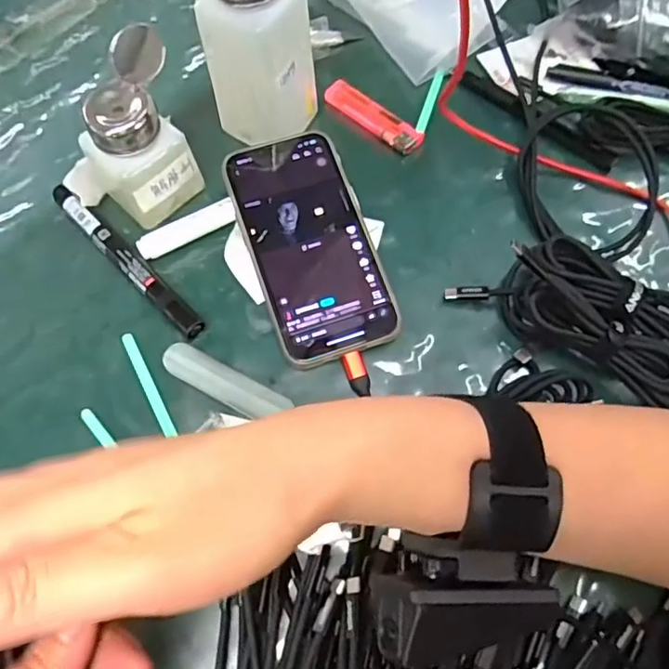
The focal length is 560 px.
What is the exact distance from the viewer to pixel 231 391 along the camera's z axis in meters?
0.325

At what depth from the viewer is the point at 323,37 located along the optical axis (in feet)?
1.394

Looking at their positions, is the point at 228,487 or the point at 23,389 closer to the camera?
the point at 228,487

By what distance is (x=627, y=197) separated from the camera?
0.372m

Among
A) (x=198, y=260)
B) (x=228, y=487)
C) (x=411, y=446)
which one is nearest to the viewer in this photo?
(x=228, y=487)

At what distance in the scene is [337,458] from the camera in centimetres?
17.6

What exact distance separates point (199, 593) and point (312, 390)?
19.0 cm

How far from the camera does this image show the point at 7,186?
396 millimetres

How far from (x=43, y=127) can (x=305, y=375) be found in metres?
0.278

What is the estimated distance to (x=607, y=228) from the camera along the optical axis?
38.3cm

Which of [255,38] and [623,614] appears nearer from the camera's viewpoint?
[623,614]

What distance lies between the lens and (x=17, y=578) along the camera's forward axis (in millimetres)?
137

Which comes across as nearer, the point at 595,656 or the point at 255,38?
the point at 595,656

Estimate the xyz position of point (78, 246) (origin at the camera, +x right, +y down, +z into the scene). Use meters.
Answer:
(-0.168, -0.058, 0.371)

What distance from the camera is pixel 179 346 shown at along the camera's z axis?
336 millimetres

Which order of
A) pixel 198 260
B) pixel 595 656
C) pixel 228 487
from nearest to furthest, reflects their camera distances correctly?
pixel 228 487 → pixel 595 656 → pixel 198 260

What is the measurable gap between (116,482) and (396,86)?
1.211 ft

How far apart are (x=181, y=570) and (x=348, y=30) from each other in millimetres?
427

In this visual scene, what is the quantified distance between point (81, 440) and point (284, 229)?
170 mm

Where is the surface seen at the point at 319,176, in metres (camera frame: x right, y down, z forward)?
(-0.010, -0.101, 0.361)

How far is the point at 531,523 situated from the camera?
7.62 inches

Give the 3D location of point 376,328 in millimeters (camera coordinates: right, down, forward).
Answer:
(25, -4, 335)

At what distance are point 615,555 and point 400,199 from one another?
246 mm
